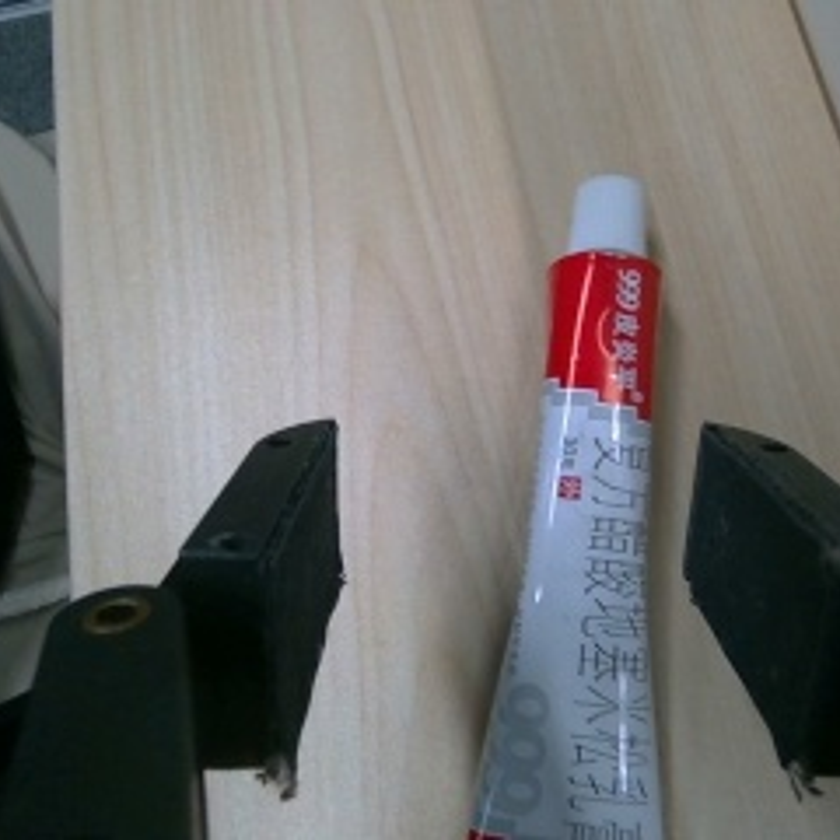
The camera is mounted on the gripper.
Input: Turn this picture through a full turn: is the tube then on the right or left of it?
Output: right
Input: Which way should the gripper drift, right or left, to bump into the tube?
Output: right
